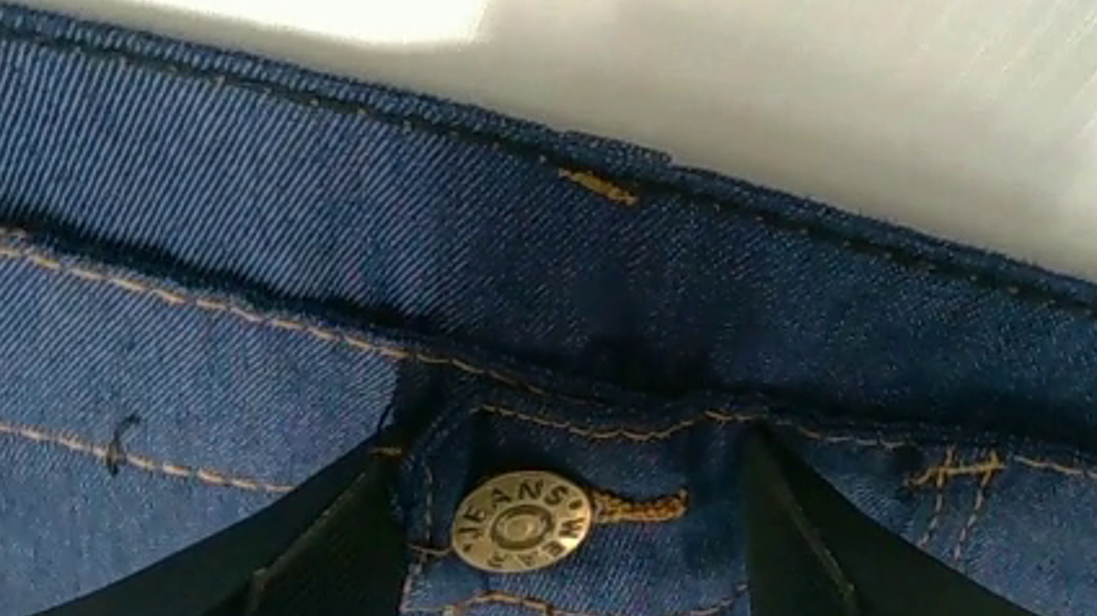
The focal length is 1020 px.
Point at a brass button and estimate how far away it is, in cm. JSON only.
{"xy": [521, 524], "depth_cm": 13.6}
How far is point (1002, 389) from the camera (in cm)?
13.0
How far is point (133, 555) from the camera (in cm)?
14.3
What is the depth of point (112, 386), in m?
0.128
